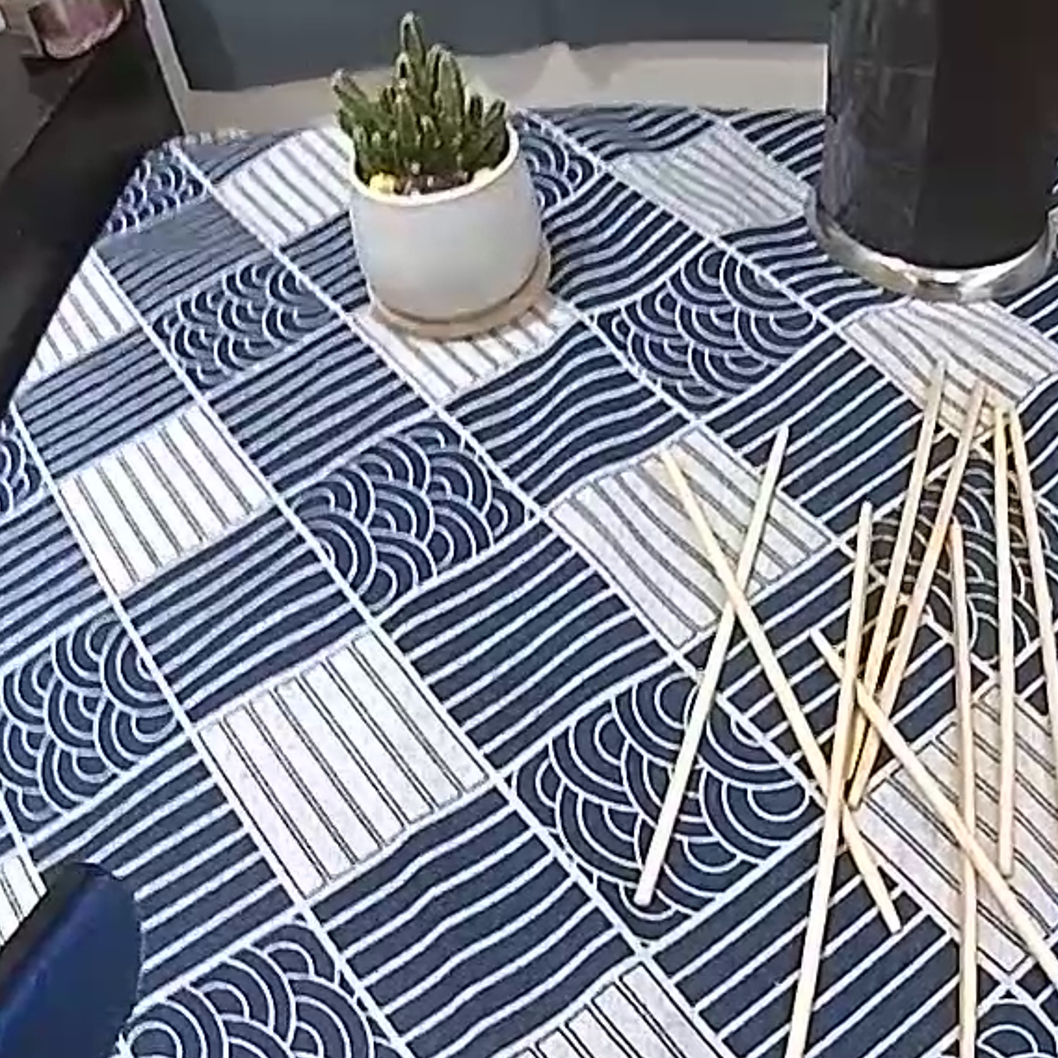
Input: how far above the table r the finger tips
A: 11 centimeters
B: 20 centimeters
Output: B: 20 centimeters
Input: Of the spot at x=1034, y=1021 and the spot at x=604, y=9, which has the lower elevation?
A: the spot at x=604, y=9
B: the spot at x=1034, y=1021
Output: B: the spot at x=1034, y=1021
